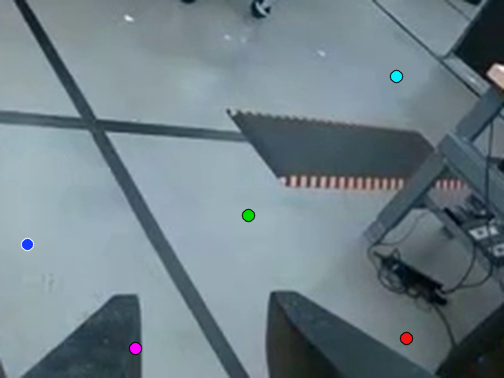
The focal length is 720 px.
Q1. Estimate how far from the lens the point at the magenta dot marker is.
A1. Around 9 centimetres.

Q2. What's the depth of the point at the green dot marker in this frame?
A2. Roughly 270 centimetres.

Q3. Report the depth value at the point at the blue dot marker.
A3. The depth is 199 centimetres.

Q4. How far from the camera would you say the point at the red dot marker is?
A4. It's roughly 261 centimetres from the lens.

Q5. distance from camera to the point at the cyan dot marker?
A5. Approximately 475 centimetres.

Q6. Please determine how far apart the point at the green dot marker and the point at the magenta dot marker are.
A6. Estimated: 261 centimetres.

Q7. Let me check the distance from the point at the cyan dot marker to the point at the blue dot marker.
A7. Straight line: 328 centimetres.

